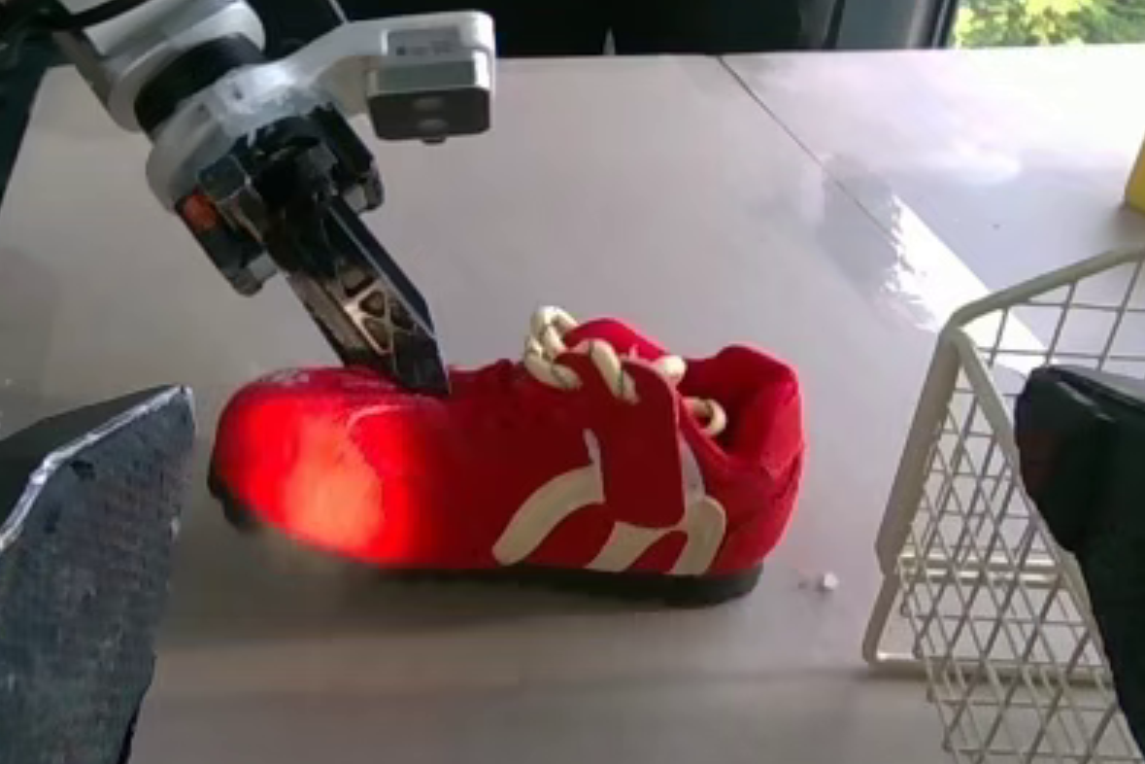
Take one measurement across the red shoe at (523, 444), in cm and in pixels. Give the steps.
Real span ≈ 15.1 cm
Edge pixels: (226, 409), (799, 478)
Span in the image = √((799 − 226)² + (478 − 409)²) = 577 px
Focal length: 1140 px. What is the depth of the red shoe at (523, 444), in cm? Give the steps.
Distance = focal length × real span / span in the image = 1140 × 15.1 / 577 = 29.8 cm
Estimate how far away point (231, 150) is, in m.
0.323
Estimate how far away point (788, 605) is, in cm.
31.8
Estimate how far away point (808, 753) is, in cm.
27.9
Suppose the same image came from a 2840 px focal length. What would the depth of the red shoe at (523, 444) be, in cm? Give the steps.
Distance = focal length × real span / span in the image = 2840 × 15.1 / 577 = 74.3 cm
